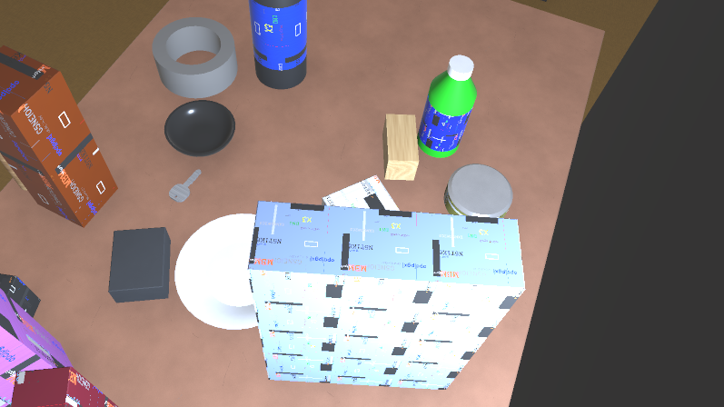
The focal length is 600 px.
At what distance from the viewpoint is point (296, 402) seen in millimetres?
650

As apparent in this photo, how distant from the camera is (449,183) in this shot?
2.541 feet

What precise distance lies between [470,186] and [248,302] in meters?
0.31

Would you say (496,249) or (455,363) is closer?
(496,249)

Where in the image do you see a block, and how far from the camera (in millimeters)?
(400, 147), 782 millimeters

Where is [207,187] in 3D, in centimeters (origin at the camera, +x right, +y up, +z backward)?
(-20.1, 2.1, -78.0)

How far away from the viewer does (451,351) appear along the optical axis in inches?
21.69

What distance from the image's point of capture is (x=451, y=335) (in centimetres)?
51.5

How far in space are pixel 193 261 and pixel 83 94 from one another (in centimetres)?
140.5

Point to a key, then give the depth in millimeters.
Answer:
(183, 188), 772 millimeters

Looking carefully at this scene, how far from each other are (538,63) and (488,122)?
0.515 feet

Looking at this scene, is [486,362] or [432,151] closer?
[486,362]

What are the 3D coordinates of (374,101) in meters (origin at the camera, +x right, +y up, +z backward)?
(0.019, 0.150, -0.879)

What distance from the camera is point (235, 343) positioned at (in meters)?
0.68

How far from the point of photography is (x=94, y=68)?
1931mm

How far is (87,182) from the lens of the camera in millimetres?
703

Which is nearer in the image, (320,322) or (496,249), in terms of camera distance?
(496,249)

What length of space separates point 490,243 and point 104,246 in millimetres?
497

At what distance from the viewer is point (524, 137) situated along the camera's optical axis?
866 millimetres

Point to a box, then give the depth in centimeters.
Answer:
(378, 292), 44.0 centimeters
